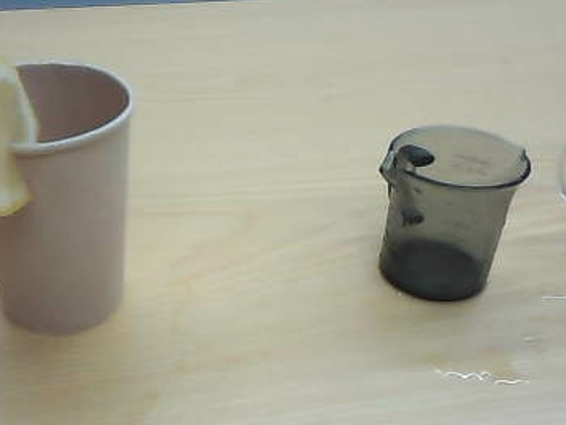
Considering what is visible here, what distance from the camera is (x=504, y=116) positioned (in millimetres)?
513

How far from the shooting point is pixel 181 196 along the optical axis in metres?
0.402

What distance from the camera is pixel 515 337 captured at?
1.041 ft

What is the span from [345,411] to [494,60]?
41.0cm

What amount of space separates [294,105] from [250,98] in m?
0.032

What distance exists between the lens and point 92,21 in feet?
2.106

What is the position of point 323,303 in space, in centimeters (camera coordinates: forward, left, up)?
(32.8, -1.8, -4.1)

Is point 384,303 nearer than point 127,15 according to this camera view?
Yes

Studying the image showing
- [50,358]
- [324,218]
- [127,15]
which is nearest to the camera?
[50,358]

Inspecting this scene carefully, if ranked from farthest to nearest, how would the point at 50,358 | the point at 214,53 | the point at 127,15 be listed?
the point at 127,15
the point at 214,53
the point at 50,358

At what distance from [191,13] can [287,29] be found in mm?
94

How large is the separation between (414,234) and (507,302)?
0.057 metres

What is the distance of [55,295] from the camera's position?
287 millimetres

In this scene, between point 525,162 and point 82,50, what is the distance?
384 millimetres

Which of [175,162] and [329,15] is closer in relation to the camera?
[175,162]

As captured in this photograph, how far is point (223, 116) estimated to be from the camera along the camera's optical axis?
49.3 cm

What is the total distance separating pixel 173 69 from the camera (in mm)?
556

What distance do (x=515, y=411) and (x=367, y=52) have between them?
1.265 feet

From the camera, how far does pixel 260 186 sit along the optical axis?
41.5 cm

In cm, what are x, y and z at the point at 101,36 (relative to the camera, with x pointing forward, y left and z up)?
(61.1, 15.1, 14.6)

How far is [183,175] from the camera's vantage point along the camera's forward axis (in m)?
0.421

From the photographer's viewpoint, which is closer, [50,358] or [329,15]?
[50,358]

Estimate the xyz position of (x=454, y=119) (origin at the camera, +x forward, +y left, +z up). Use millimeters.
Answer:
(507, -115, 62)
